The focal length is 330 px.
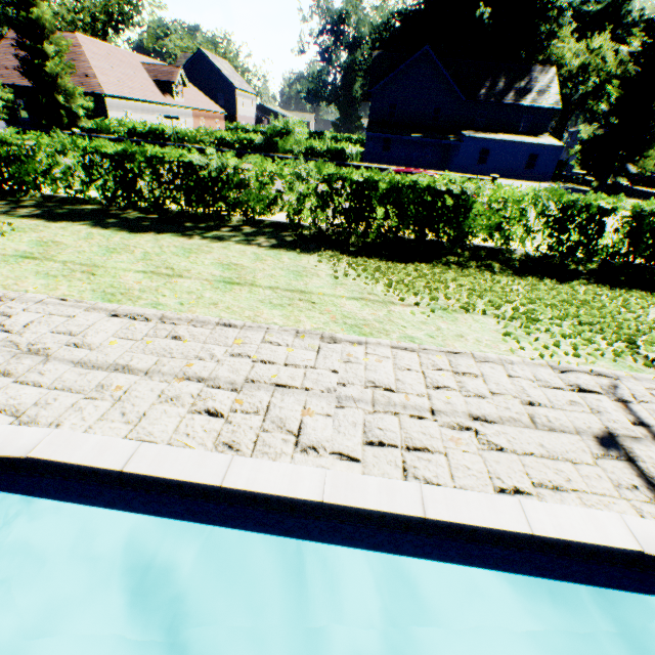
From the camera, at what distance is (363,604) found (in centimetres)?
361

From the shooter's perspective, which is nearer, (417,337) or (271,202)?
(417,337)

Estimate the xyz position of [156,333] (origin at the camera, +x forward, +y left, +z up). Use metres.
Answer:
(4.51, 2.36, -0.08)

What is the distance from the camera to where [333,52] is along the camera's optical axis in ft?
236

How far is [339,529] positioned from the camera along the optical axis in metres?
2.91

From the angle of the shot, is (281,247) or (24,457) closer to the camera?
(24,457)

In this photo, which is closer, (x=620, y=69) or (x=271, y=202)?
(x=271, y=202)

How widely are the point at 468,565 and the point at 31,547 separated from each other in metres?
4.55

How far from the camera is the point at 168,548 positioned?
3414 mm

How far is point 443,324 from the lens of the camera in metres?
5.48

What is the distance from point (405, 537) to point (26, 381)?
418cm

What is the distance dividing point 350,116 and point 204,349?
90.6 metres

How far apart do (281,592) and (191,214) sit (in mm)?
9630

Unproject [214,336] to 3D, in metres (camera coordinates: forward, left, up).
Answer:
(4.57, 1.58, -0.12)

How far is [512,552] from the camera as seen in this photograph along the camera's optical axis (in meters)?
2.81

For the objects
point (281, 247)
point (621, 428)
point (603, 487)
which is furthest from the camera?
point (281, 247)

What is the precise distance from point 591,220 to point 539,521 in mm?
8671

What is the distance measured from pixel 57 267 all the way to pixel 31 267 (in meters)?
0.41

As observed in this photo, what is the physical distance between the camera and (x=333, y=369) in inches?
164

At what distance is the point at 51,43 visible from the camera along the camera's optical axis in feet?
74.5

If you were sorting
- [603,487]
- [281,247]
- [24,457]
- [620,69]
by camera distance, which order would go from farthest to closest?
[620,69] > [281,247] > [603,487] > [24,457]

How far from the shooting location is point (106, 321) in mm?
4641

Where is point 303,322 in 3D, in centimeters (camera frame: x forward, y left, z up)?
(512, 38, 7)
